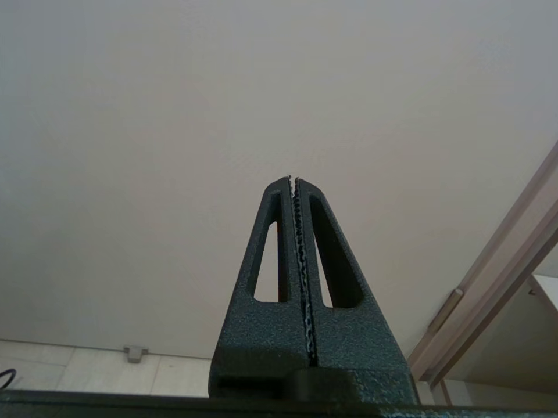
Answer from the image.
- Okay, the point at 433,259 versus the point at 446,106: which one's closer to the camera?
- The point at 446,106
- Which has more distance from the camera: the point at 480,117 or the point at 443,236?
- The point at 443,236
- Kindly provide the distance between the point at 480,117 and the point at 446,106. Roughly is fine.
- 0.05 m
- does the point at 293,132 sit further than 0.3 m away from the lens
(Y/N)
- Y
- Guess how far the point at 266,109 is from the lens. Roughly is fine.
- 0.48 m
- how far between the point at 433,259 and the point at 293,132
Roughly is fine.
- 0.34 m
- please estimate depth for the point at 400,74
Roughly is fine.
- 0.45 m
